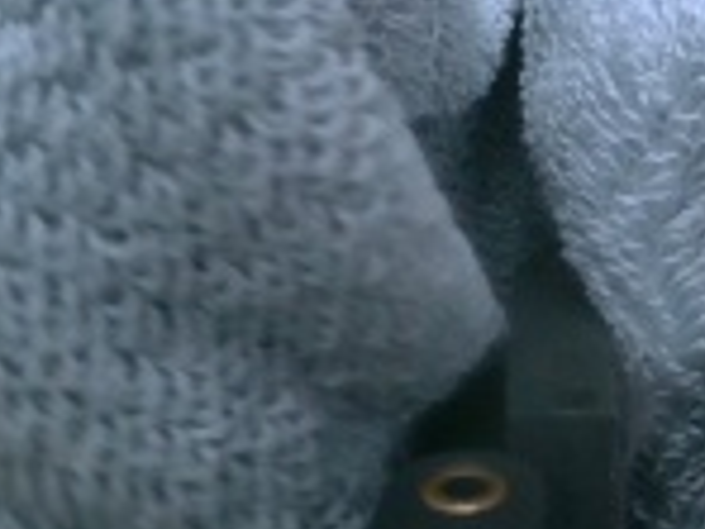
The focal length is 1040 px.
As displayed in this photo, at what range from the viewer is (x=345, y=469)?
8.4 centimetres

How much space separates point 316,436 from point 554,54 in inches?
1.60

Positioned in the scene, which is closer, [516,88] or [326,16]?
[326,16]

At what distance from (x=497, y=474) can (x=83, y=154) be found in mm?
36

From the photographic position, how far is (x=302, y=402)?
0.274 feet

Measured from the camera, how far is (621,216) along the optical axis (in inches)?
3.52

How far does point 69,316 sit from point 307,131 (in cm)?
2.1

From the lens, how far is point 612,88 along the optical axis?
89 millimetres

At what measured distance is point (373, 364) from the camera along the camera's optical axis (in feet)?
0.28

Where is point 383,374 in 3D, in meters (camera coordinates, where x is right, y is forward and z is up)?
(0.003, 0.085, -0.009)

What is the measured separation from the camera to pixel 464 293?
85 millimetres

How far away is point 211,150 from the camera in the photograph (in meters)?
0.07

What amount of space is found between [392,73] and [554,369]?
0.03 m

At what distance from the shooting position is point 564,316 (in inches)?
3.54

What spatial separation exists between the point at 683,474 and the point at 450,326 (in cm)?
2.5

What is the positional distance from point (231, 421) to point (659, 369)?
36mm

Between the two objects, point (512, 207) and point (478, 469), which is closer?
point (478, 469)

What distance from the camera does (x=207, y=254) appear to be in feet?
0.25

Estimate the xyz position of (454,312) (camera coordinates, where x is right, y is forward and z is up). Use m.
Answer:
(0.009, 0.085, -0.004)

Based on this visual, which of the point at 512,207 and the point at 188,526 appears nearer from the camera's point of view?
the point at 188,526

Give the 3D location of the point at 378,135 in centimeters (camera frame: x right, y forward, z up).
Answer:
(0.2, 7.7, 0.9)
